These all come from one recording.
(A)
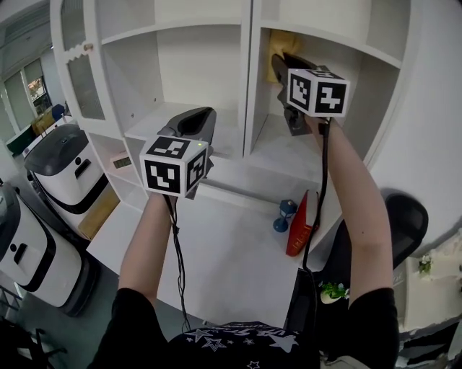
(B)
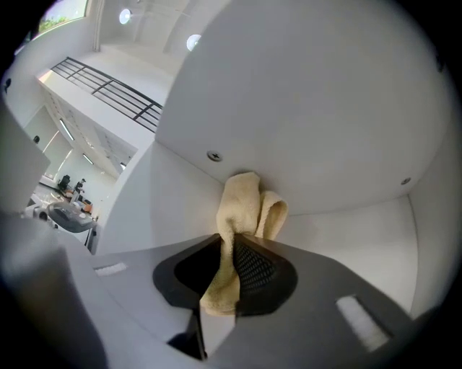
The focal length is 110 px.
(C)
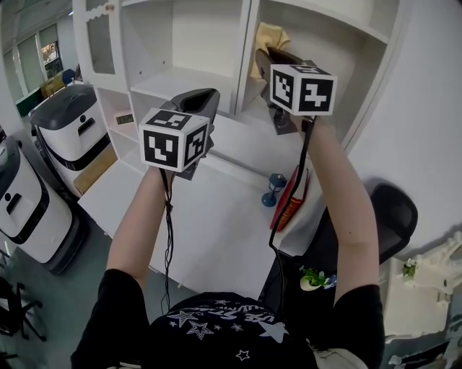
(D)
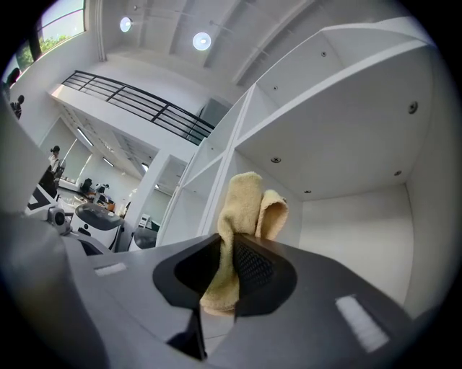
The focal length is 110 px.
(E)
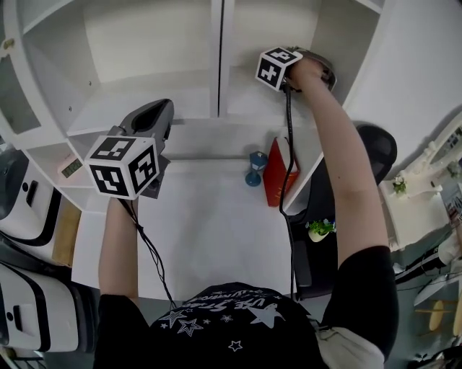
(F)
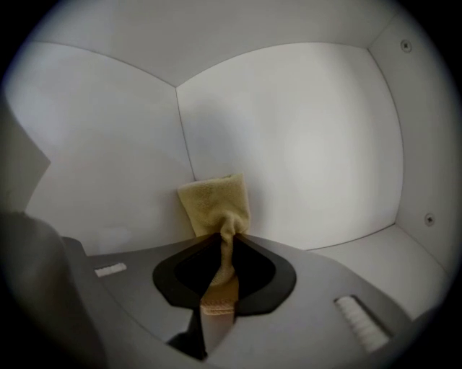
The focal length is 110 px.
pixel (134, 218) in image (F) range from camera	7.7 centimeters
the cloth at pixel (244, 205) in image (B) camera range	11.2 centimeters
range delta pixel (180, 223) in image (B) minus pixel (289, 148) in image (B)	3.1 centimeters
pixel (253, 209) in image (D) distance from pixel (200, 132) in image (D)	280.7 centimeters
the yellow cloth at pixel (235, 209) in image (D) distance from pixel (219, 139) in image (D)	53.3 centimeters
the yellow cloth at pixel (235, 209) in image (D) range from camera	11.3 centimeters
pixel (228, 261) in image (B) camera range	10.1 centimeters
